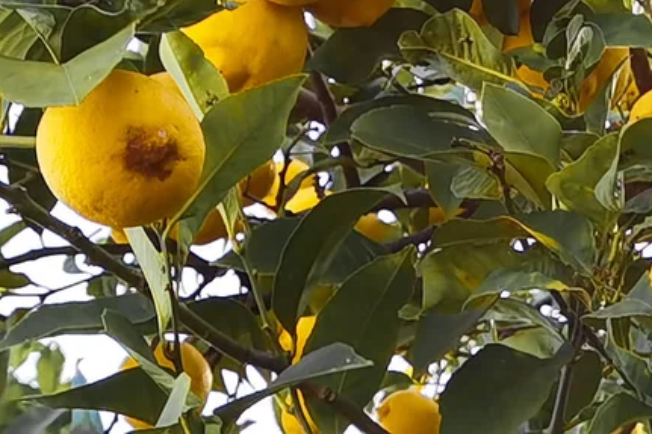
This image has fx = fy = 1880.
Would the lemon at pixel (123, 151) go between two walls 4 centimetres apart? No.
